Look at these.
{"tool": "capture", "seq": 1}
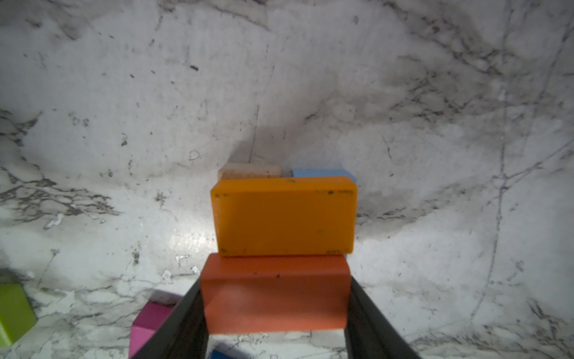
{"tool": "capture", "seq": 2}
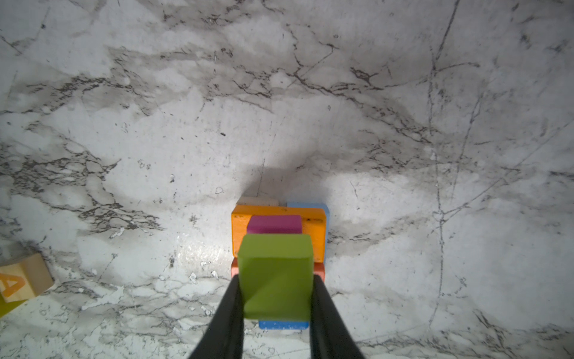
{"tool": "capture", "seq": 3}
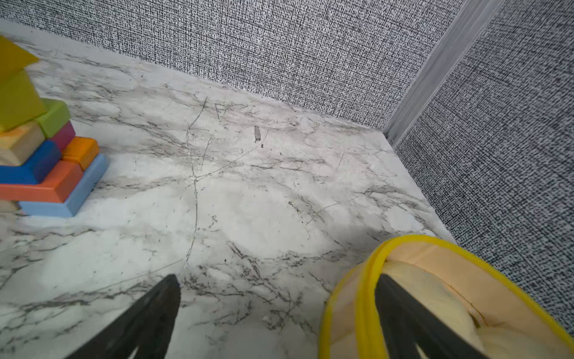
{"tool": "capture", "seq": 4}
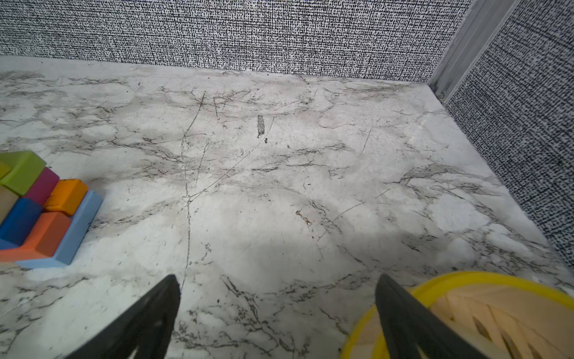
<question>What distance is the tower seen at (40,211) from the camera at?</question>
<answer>Around 15.6 cm</answer>
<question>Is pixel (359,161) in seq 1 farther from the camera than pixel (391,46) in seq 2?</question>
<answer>No</answer>
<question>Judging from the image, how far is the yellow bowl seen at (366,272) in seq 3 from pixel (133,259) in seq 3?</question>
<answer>Around 16.9 cm</answer>
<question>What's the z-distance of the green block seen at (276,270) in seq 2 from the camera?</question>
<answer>Around 8.1 cm</answer>
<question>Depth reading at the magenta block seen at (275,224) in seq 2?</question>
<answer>Around 10.8 cm</answer>
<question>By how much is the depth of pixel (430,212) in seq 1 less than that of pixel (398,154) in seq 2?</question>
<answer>2.7 cm</answer>
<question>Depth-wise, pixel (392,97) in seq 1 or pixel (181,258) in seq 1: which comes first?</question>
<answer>Pixel (392,97) in seq 1</answer>
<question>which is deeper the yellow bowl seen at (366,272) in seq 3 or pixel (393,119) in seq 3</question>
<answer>Pixel (393,119) in seq 3</answer>
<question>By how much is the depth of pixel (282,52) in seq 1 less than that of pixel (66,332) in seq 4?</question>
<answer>4.6 cm</answer>
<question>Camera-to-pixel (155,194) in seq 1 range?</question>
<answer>Around 11.0 cm</answer>
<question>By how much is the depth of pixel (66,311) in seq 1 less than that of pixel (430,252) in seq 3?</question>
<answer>4.1 cm</answer>
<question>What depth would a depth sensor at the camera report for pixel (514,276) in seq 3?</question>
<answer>Around 26.6 cm</answer>
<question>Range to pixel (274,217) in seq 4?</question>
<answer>Around 19.5 cm</answer>
